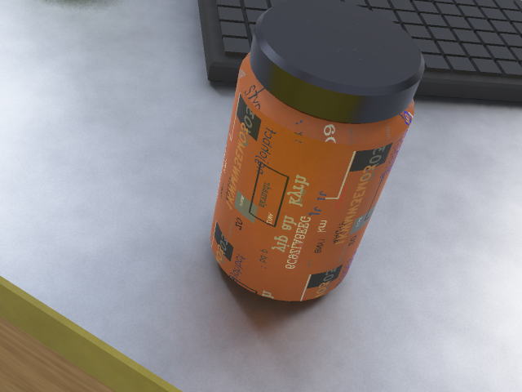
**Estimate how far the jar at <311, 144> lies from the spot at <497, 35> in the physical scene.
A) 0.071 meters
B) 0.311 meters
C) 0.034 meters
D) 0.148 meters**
B)

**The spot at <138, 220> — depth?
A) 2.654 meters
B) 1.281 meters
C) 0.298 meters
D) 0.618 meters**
C)

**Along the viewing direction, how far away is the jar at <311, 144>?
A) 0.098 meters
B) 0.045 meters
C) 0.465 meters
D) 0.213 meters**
D)

